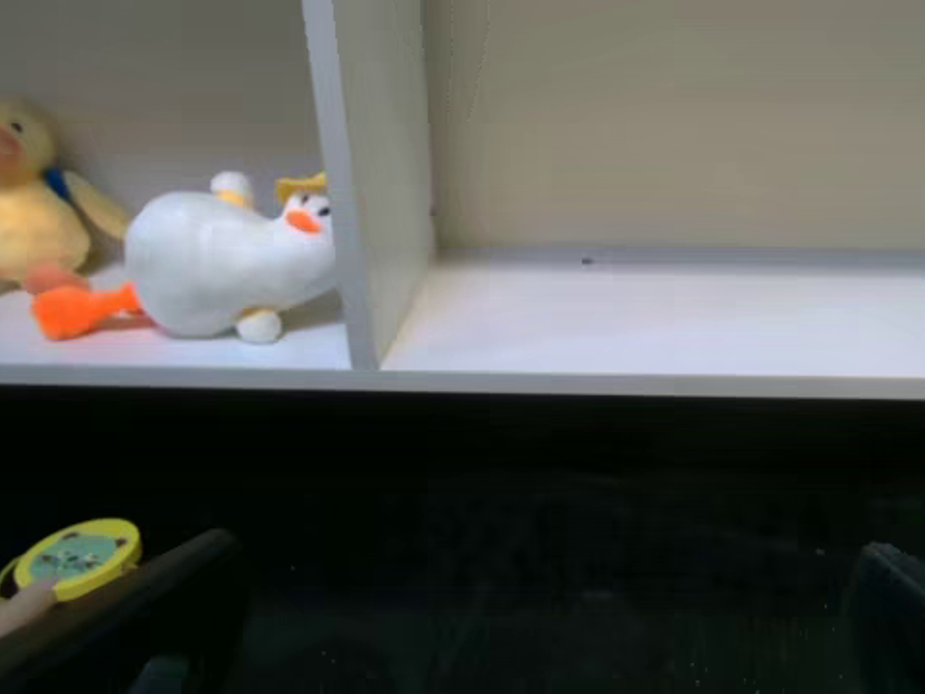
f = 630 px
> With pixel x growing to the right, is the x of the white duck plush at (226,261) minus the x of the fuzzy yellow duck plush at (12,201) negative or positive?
positive
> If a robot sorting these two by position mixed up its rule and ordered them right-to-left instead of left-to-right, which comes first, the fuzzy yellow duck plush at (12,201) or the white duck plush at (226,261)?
the white duck plush
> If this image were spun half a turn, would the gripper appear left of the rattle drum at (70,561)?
yes
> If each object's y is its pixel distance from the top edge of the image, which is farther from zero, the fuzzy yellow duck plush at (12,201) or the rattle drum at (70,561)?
the rattle drum
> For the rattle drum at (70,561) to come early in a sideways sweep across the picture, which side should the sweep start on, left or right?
left
